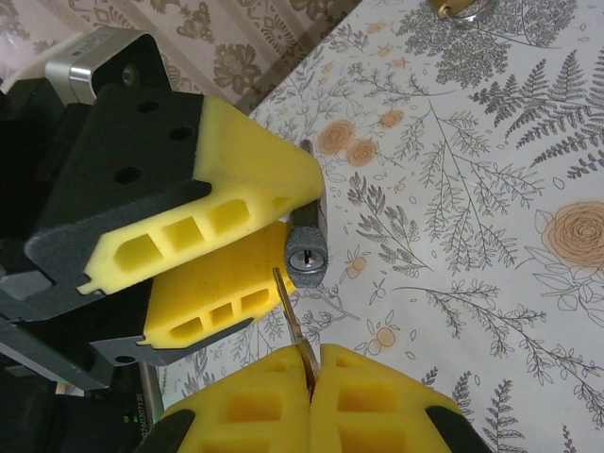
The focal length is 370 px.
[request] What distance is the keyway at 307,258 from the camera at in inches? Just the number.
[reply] 4.3
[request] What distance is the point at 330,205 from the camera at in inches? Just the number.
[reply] 12.4
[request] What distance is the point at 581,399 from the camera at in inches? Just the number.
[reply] 6.8
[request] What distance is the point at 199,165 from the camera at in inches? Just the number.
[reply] 3.3
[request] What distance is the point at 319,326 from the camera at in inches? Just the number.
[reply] 10.6
